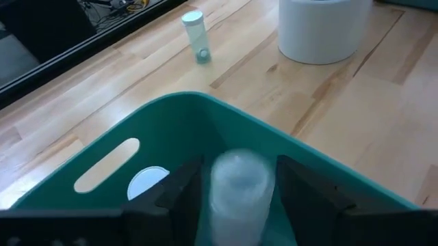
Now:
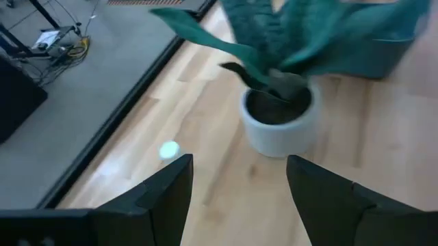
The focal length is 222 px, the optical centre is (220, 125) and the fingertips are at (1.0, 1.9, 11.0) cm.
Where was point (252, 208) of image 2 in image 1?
[261, 97]
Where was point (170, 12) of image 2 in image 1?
out of view
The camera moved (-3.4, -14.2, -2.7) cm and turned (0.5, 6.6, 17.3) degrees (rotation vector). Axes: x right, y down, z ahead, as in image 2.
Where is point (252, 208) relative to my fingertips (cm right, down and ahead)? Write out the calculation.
Match in image 1: (261, 97)
Lens distortion: small
Without the rotation = (261, 97) rotated by (-0.5, -6.6, -17.3) degrees = (226, 92)
Shift in y = 92 - 208 = -116 px
Pixels from centre = 92 - 125 = -33 px
Depth = (focal length × move down - pixels from centre × move ahead) / shift = (222 × (-14.2) - (-33) × (-2.7)) / (-116) = (-3152.4 - 89.1) / (-116) = -3241.5 / (-116) = 27.9 cm
Right of the camera ≈ 4.0 cm
Down from the camera ≈ 10.6 cm
From the fingertips = (right, down, depth) - fingertips = (4.0, 10.6, 27.9) - (1.0, 1.9, 11.0) = (3.0, 8.7, 16.9) cm
Would closing now pinch that exact spot? no
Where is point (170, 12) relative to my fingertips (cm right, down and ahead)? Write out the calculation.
Match in image 1: out of view, so can't triangulate
Estimated depth ≈ 17.1 cm
Right of the camera = (x - centre x) × depth / focal length = (170 - 220) × 17.1 / 222 = -3.9 cm
Down from the camera = (y - centre y) × depth / focal length = (12 - 125) × 17.1 / 222 = -8.7 cm
From the fingertips = (right, down, depth) - fingertips = (-3.9, -8.7, 17.1) - (1.0, 1.9, 11.0) = (-4.9, -10.6, 6.1) cm
Would closing now pinch that exact spot? no
